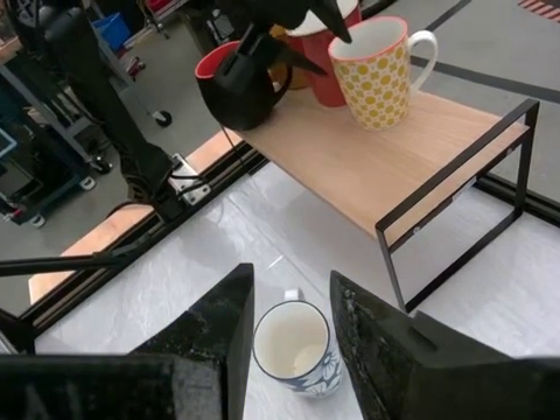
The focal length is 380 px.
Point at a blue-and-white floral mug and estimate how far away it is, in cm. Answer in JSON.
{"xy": [296, 349], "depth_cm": 38.5}
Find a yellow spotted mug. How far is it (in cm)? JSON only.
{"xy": [369, 60], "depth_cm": 39.4}
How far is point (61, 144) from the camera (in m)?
2.615
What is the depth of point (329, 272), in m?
0.545
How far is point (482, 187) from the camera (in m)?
0.523
